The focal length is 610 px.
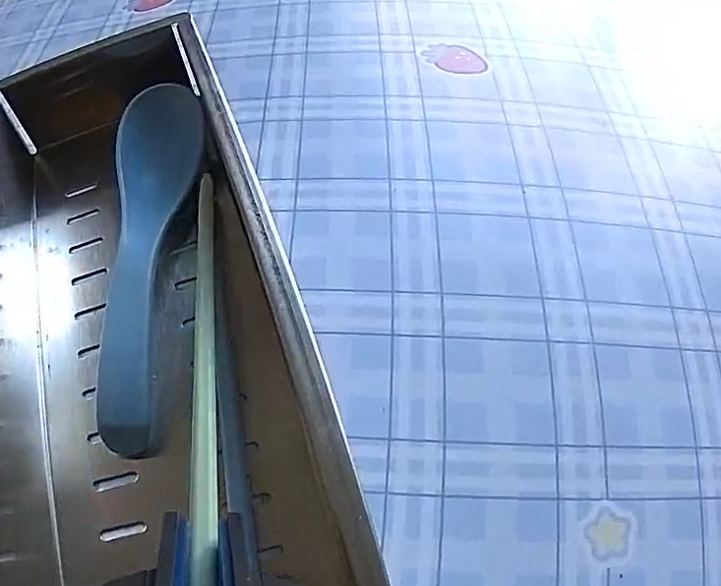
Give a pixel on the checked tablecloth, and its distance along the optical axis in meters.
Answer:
[597,311], 0.197 meters

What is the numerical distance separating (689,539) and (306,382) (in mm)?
128

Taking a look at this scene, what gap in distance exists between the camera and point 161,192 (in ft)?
0.686

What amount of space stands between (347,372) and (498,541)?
0.224ft

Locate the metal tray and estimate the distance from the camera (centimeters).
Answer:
(7, 350), 16.0 centimeters

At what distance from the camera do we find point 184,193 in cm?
20.9

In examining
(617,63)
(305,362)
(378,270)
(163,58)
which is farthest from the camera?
(617,63)

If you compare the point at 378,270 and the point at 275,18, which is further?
the point at 275,18

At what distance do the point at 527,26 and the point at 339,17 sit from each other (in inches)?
3.87

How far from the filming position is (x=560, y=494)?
164 mm

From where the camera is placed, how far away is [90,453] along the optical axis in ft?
0.551

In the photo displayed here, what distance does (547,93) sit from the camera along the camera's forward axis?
25.9 cm

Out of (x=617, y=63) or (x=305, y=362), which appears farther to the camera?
(x=617, y=63)

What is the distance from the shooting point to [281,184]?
0.749 ft

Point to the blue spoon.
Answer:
[150, 271]

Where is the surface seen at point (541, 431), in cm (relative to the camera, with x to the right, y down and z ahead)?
(5.6, 3.9, 17.5)

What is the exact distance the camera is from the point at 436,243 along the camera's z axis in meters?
0.212

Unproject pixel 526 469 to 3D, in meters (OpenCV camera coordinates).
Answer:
(0.051, 0.049, 0.168)

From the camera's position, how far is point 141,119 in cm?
22.5

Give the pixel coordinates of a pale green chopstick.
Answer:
(204, 409)

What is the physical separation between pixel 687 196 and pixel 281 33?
0.203 m
